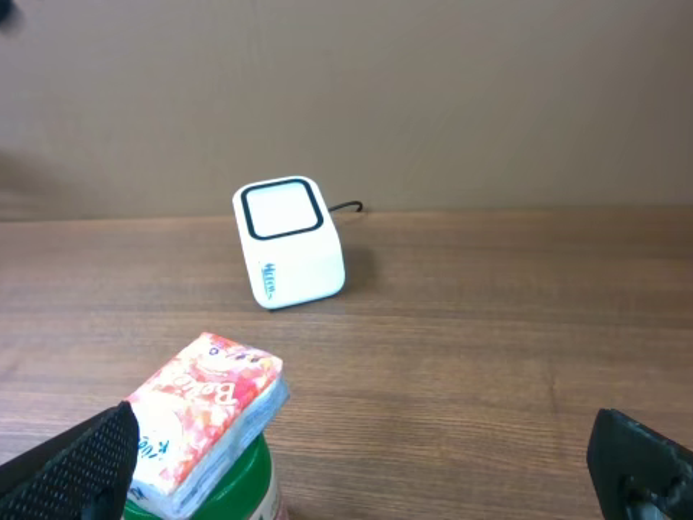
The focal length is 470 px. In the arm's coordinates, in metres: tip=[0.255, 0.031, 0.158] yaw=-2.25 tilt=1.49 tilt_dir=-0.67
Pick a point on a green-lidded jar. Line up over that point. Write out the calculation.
Green-lidded jar: pixel (244, 499)
Spot straight below the gripper: below the image
Gap right in the image ≈ -0.058 m
Gap up in the image ≈ 0.054 m
Image right, in the arm's axes = (cos(yaw), sin(yaw)) = (cos(-2.25), sin(-2.25)) = (-0.628, -0.778)
Image up, in the arm's axes = (-sin(yaw), cos(yaw)) = (0.778, -0.628)
Move = gap right · image right + gap up · image up = -0.058 · (-0.628, -0.778) + 0.054 · (0.778, -0.628) = (0.078, 0.011) m
Goal = tip + move = (0.255, 0.031) + (0.078, 0.011) = (0.333, 0.042) m
Length of the move = √(0.078² + 0.011²) = 0.079 m
Lined up before moving (within 0.02 m)? 0.079 ≥ 0.02, so no
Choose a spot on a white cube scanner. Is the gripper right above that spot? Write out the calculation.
White cube scanner: pixel (289, 239)
Spot straight below the gripper: below the image
Gap right in the image ≈ -0.080 m
Gap up in the image ≈ 0.321 m
Image right, in the arm's axes = (cos(yaw), sin(yaw)) = (cos(-2.25), sin(-2.25)) = (-0.628, -0.778)
Image up, in the arm's axes = (-sin(yaw), cos(yaw)) = (0.778, -0.628)
Move = gap right · image right + gap up · image up = -0.080 · (-0.628, -0.778) + 0.321 · (0.778, -0.628) = (0.300, -0.139) m
Goal = tip + move = (0.255, 0.031) + (0.300, -0.139) = (0.555, -0.108) m
Length of the move = √(0.300² + (-0.139)²) = 0.331 m
Lined up (within 0.02 m)? 0.331 ≥ 0.02, so no
